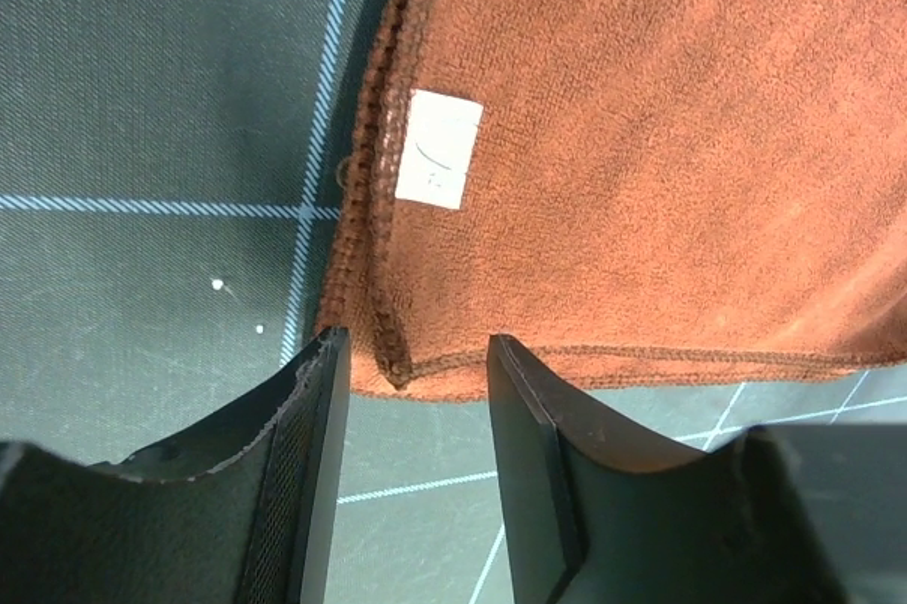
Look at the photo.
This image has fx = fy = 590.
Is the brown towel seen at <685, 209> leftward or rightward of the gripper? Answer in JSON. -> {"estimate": "right"}
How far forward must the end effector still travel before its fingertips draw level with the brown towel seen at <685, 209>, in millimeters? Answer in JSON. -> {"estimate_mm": 53}
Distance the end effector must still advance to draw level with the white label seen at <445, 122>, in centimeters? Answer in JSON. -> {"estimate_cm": 3.4}
